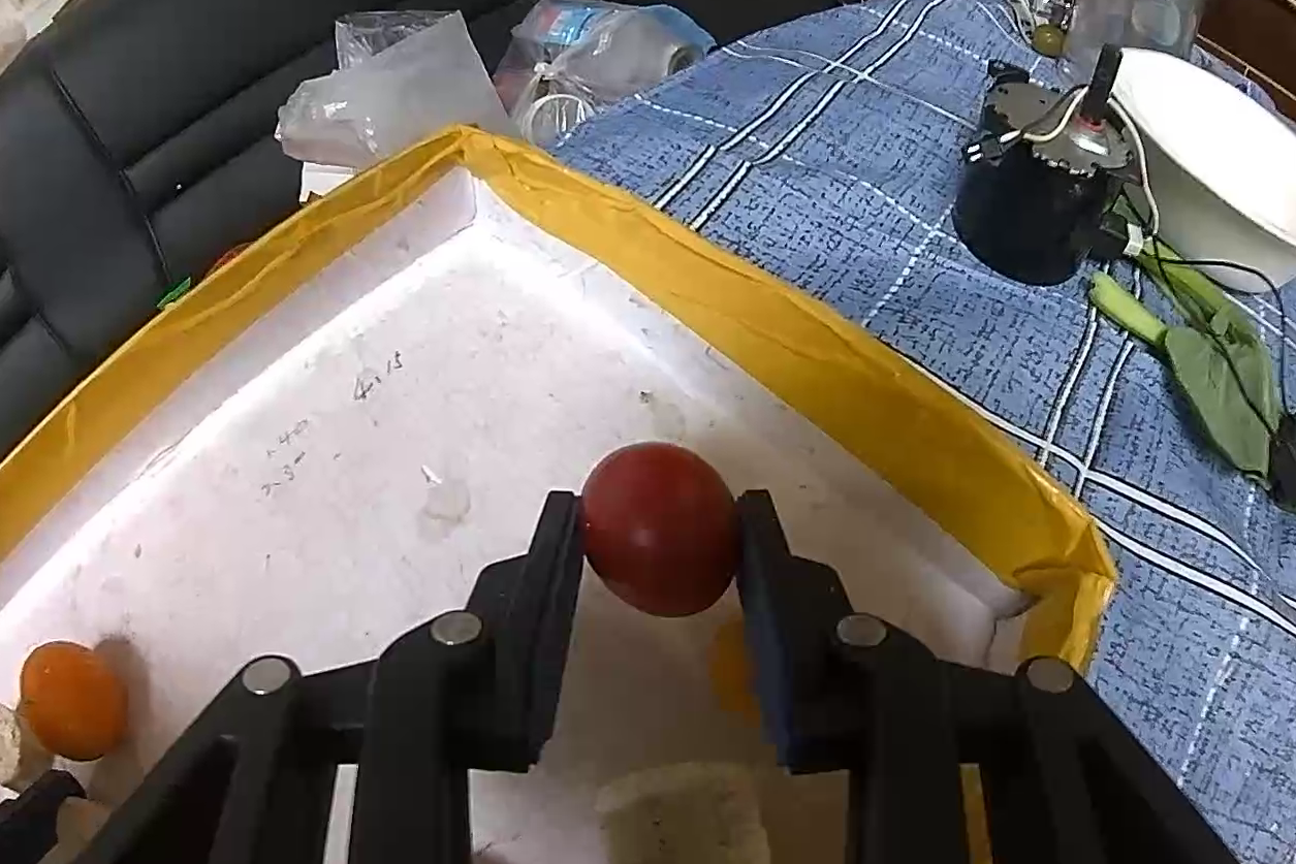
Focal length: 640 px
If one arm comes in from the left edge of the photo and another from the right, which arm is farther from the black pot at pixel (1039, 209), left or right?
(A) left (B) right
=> A
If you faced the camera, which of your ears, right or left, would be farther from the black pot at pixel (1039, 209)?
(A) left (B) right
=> B
